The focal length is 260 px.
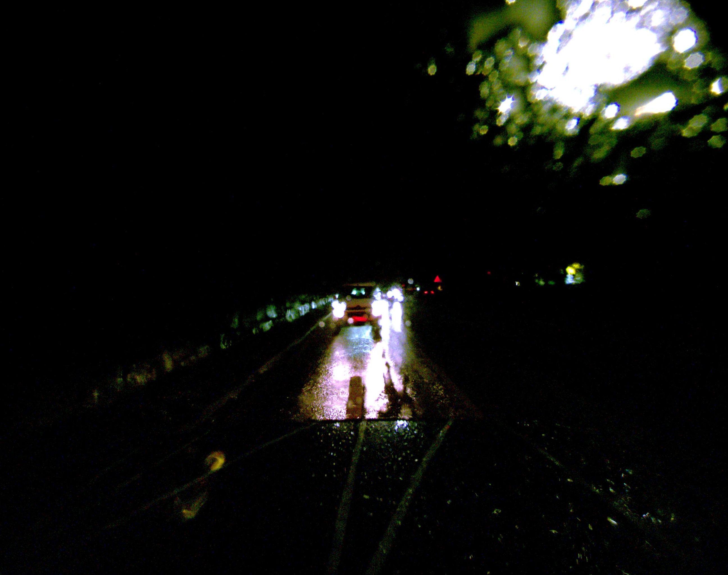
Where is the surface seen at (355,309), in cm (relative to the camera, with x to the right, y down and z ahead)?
(-35, 68, 902)

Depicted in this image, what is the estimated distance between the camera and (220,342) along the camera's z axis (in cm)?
539

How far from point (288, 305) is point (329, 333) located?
233 centimetres

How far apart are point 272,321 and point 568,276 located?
273 feet

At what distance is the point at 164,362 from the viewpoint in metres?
3.86

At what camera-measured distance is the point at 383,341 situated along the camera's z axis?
7.90m

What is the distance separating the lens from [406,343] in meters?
7.53

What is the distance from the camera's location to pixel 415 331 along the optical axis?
953cm

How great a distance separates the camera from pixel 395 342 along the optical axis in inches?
306

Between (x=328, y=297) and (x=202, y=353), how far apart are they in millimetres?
17901

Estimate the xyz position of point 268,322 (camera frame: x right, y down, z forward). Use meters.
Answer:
(-3.07, 1.02, 8.05)

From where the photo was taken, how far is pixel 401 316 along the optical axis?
14146 mm

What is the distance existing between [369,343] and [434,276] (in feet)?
74.6

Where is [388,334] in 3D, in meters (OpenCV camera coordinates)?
(0.84, 1.59, 9.15)

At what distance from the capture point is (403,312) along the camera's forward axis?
1596 centimetres

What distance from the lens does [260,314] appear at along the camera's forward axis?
7563 mm

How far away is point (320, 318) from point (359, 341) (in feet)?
16.7

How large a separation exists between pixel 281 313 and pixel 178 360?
5214mm
